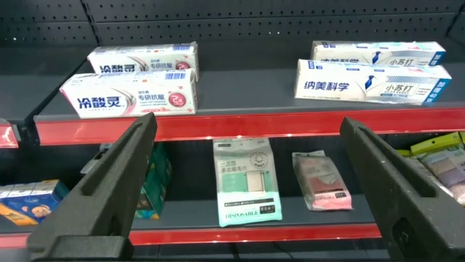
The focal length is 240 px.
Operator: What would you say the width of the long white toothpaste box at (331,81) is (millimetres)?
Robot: roughly 58 millimetres
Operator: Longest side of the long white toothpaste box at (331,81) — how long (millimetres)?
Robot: 222 millimetres or so.
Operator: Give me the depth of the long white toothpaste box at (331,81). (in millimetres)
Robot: Maybe 381 millimetres.
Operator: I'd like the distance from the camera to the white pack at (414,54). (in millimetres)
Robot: The white pack at (414,54) sits about 421 millimetres away.
